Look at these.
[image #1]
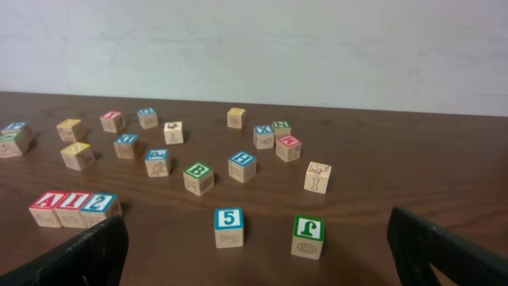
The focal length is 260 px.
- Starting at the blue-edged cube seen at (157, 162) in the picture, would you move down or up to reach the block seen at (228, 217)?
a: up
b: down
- b: down
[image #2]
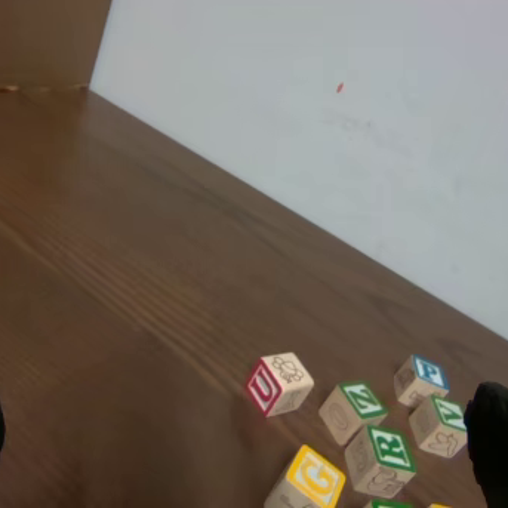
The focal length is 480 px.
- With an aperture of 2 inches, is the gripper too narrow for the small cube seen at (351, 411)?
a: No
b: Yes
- a: No
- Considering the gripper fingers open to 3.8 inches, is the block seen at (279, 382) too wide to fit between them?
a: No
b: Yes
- a: No
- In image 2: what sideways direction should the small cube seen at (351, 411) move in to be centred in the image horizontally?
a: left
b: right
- a: left
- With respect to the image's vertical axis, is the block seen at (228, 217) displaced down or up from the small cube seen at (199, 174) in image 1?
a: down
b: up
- a: down
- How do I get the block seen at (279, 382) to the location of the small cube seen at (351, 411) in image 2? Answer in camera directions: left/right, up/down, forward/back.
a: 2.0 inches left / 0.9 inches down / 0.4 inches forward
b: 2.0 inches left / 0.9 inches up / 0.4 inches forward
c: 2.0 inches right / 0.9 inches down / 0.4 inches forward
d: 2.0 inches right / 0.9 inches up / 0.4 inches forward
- c: 2.0 inches right / 0.9 inches down / 0.4 inches forward
